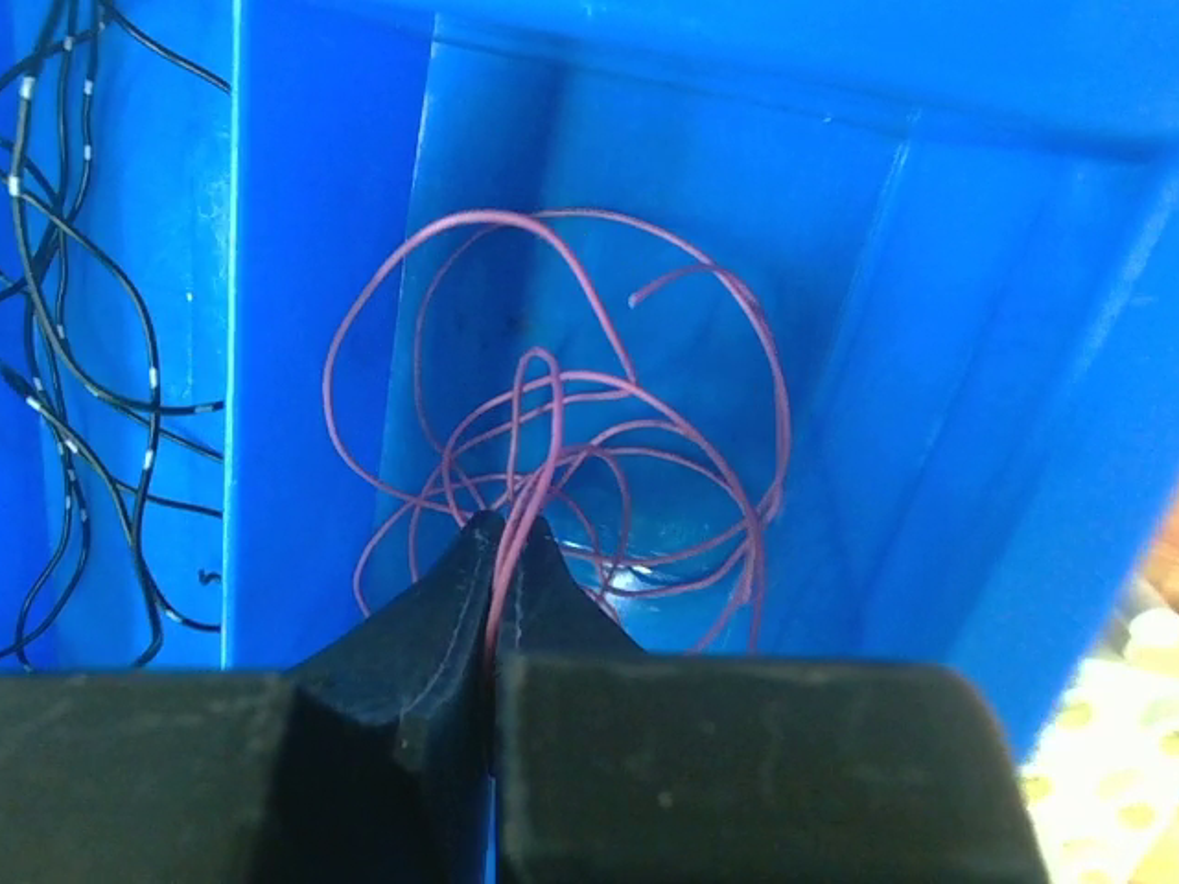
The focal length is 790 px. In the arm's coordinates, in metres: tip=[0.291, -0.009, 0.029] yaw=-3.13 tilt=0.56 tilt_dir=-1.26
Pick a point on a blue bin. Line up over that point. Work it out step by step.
Blue bin: at (1084, 290)
Spot straight below the gripper: (514, 505)
Error right in the image ≈ 0.064 m
Error up in the image ≈ 0.056 m
Image right, in the arm's axes = (cos(yaw), sin(yaw)) = (cos(-3.13), sin(-3.13)) = (-1.000, -0.012)
Image up, in the arm's axes = (-sin(yaw), cos(yaw)) = (0.012, -1.000)
Move = error right × image right + error up × image up = 0.064 × (-1.000, -0.012) + 0.056 × (0.012, -1.000) = (-0.063, -0.057) m
Goal = tip + move = (0.291, -0.009) + (-0.063, -0.057) = (0.228, -0.066) m
Distance to move = √((-0.063)² + (-0.057)²) = 0.085 m
Already lined up (within 0.02 m)? 0.085 ≥ 0.02, so no
